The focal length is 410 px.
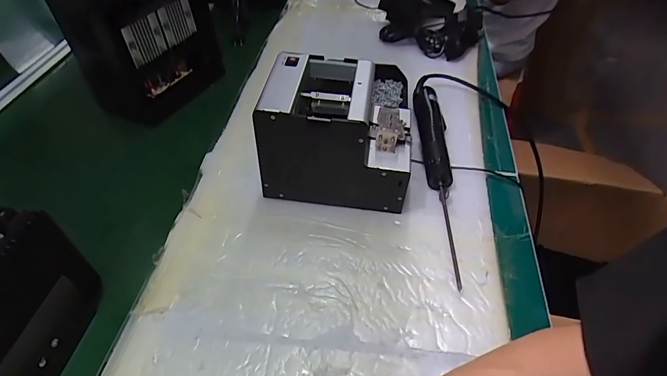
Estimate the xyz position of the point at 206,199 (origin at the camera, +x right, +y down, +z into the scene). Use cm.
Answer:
(-16.6, 1.6, 53.9)

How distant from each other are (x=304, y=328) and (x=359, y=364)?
6.5 cm

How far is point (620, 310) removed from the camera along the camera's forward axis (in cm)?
32.5

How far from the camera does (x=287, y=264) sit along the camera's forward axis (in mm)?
472

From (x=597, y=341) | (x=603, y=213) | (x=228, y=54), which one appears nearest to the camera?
(x=597, y=341)

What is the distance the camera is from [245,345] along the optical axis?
1.334ft

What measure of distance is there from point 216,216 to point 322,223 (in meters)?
0.136

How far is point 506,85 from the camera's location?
1339 mm

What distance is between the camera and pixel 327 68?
51.9 cm

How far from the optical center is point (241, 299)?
43.9 centimetres

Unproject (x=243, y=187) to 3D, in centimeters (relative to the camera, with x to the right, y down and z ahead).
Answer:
(-12.1, -0.1, 55.7)

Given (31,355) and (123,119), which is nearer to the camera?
(31,355)

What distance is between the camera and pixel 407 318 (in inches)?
16.88

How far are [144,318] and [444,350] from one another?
0.305 meters

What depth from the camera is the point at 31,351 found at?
0.367m

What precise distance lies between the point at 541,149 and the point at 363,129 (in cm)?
89.0

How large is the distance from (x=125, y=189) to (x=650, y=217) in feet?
3.923

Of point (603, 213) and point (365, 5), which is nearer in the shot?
point (365, 5)

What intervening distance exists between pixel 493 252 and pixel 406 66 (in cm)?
45.6

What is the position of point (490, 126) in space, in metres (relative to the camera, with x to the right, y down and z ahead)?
(0.251, -0.098, 0.659)

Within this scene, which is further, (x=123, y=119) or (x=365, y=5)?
(x=365, y=5)

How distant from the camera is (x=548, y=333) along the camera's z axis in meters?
0.377

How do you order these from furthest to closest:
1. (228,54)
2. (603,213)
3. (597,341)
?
(603,213) → (228,54) → (597,341)
